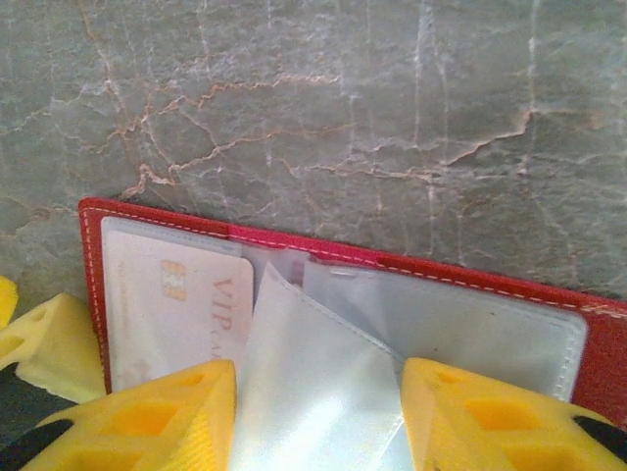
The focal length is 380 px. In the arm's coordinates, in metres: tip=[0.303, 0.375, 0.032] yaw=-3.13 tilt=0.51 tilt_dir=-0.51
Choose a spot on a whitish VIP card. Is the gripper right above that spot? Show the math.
Whitish VIP card: pixel (177, 287)
Spot straight below the gripper: (333, 359)
Gap right in the image ≈ -0.049 m
Gap up in the image ≈ 0.015 m
Image right, in the arm's axes = (cos(yaw), sin(yaw)) = (cos(-3.13), sin(-3.13)) = (-1.000, -0.012)
Image up, in the arm's axes = (-sin(yaw), cos(yaw)) = (0.012, -1.000)
Move = gap right × image right + gap up × image up = -0.049 × (-1.000, -0.012) + 0.015 × (0.012, -1.000) = (0.049, -0.014) m
Goal = tip + move = (0.303, 0.375) + (0.049, -0.014) = (0.352, 0.361) m
Distance to move = √(0.049² + (-0.014)²) = 0.051 m
Lined up (within 0.02 m)? 0.051 ≥ 0.02, so no
